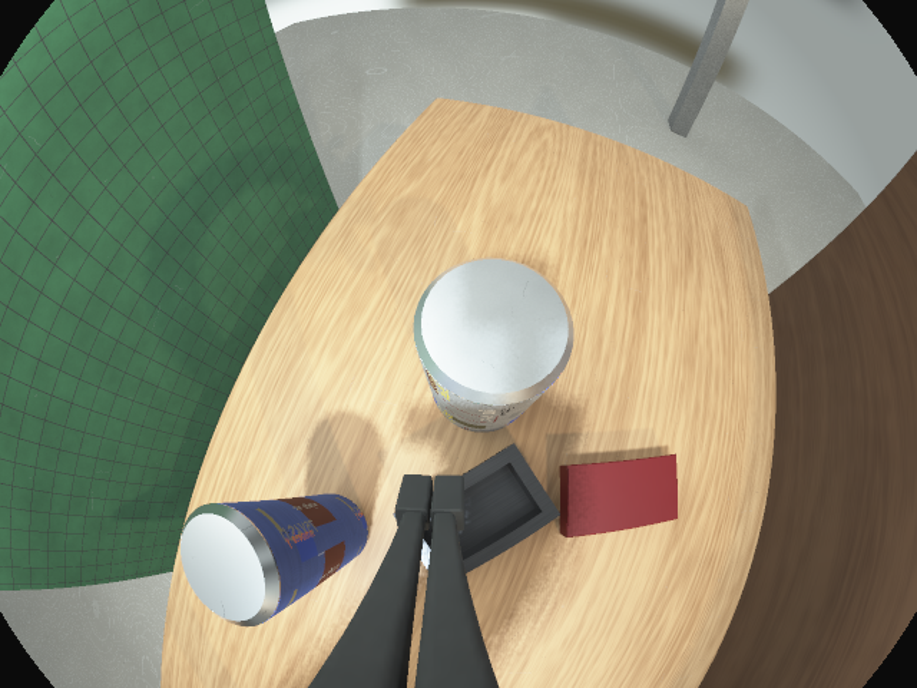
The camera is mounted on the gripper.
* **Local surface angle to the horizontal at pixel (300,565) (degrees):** 90
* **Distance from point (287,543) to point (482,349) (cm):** 12
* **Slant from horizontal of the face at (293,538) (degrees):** 90
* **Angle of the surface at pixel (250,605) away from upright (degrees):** 90
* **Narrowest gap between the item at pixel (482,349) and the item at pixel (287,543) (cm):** 9
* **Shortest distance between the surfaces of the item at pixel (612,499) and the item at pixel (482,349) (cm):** 5
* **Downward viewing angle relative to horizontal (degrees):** 68
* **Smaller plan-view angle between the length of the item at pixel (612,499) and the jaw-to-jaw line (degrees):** 1
